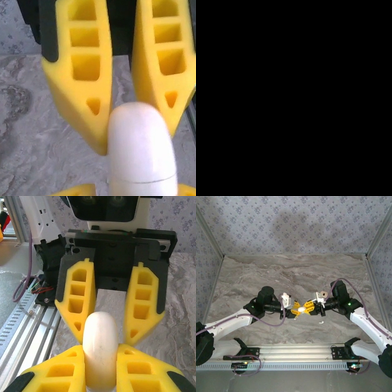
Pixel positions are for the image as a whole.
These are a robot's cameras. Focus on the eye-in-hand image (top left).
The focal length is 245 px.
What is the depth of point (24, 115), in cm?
43.8
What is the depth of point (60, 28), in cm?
8.6
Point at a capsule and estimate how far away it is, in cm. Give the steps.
Position in the image: (140, 168)
Opposite edges: (109, 175), (176, 171)
Size in the image = √((176 − 109)² + (175 − 171)²) = 67 px
Actual size ≈ 1.8 cm
Depth = focal length × actual size ÷ size in the image = 245 × 1.8 ÷ 67 = 6.6 cm
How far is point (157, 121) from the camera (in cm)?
7.0
